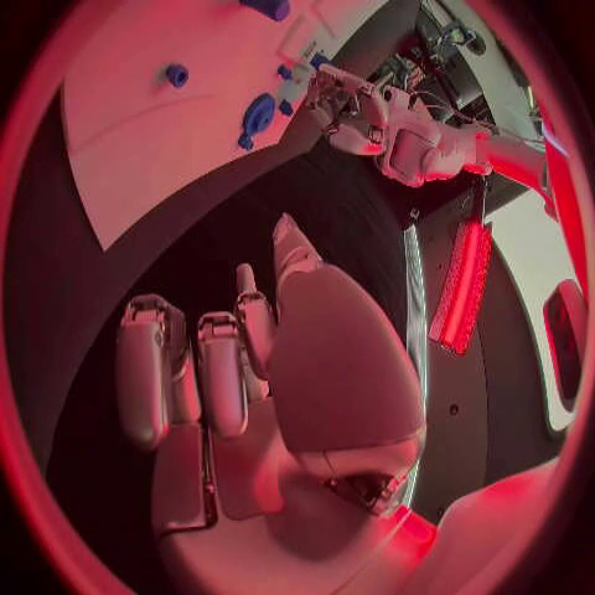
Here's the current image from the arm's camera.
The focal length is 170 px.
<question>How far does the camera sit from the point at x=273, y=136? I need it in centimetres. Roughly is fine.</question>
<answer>roughly 32cm</answer>
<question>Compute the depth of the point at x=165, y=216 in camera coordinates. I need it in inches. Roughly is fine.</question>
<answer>roughly 8in</answer>
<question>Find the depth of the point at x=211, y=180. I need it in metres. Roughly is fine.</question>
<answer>roughly 0.26m</answer>
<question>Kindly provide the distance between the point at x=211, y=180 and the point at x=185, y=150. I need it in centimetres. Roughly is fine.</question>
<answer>roughly 12cm</answer>
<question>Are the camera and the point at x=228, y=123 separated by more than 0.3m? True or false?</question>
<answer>false</answer>
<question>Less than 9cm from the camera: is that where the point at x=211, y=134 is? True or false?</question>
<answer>false</answer>
